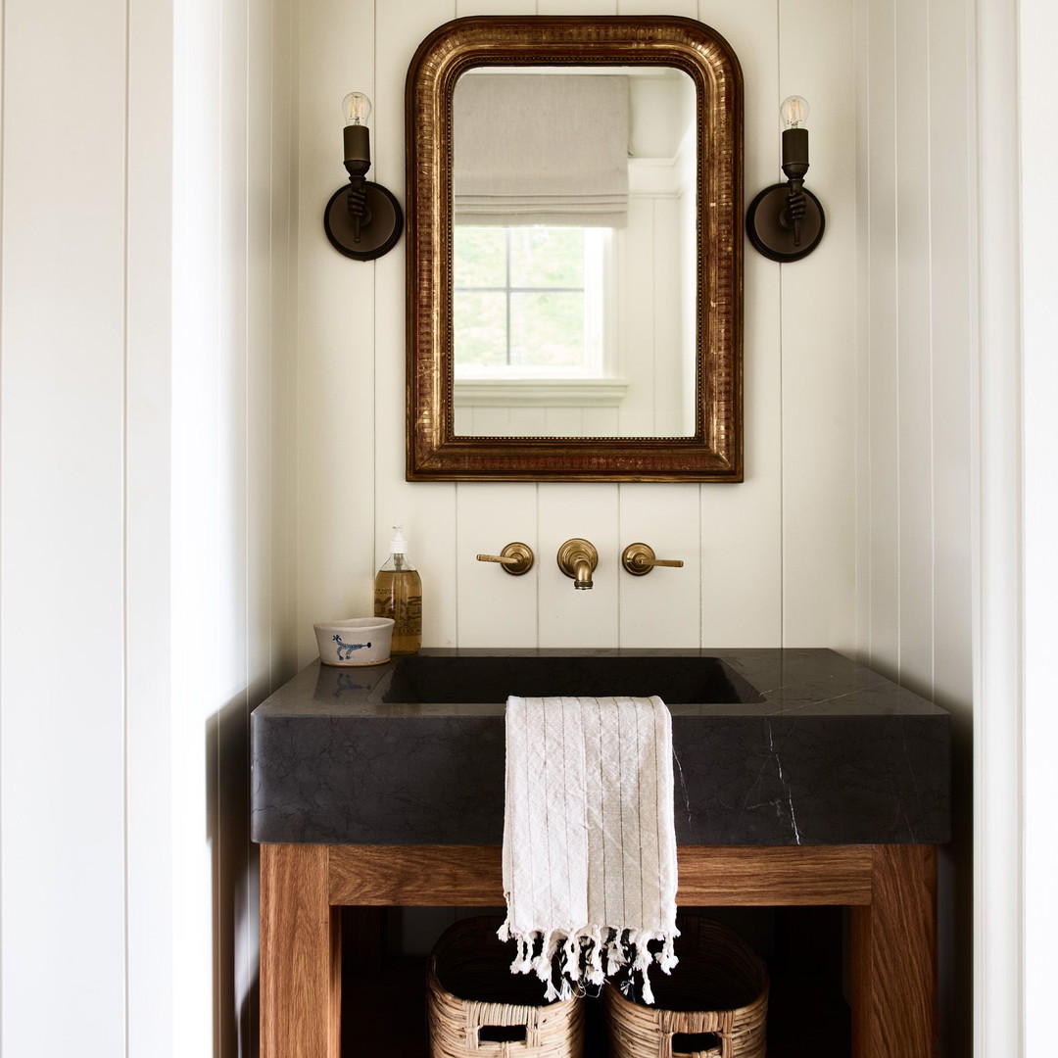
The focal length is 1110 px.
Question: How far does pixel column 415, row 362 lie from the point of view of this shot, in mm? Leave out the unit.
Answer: 1817

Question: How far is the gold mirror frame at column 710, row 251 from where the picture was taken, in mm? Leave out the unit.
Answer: 1810

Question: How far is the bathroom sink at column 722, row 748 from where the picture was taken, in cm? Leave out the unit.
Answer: 139.6

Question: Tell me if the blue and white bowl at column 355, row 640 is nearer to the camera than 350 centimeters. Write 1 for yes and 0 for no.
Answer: 1

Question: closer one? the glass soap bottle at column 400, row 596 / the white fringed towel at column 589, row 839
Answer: white fringed towel

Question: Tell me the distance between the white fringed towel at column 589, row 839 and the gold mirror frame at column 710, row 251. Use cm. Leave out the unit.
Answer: 97.0

